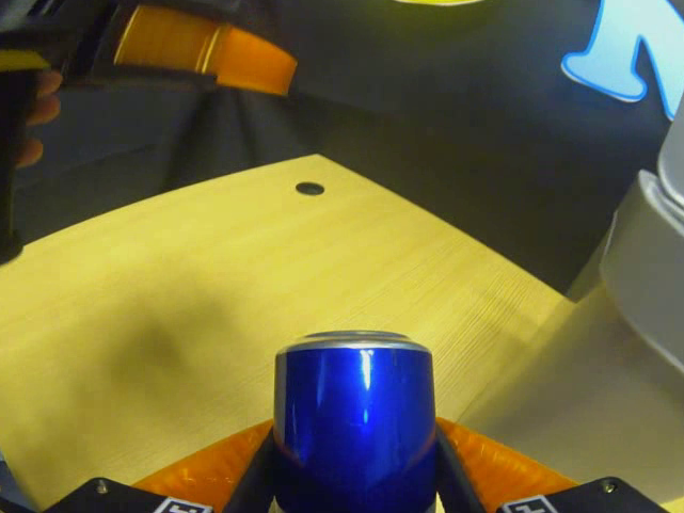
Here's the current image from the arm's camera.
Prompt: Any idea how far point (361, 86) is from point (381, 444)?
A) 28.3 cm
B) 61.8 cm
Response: B) 61.8 cm

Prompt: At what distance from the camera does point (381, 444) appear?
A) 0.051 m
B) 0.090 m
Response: B) 0.090 m

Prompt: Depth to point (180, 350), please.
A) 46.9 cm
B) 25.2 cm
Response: B) 25.2 cm

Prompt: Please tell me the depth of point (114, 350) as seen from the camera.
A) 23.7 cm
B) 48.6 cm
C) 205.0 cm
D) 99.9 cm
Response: A) 23.7 cm

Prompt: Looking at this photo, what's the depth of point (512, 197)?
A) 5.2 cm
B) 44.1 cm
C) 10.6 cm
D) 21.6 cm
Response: B) 44.1 cm

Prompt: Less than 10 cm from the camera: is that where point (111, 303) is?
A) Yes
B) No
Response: B) No

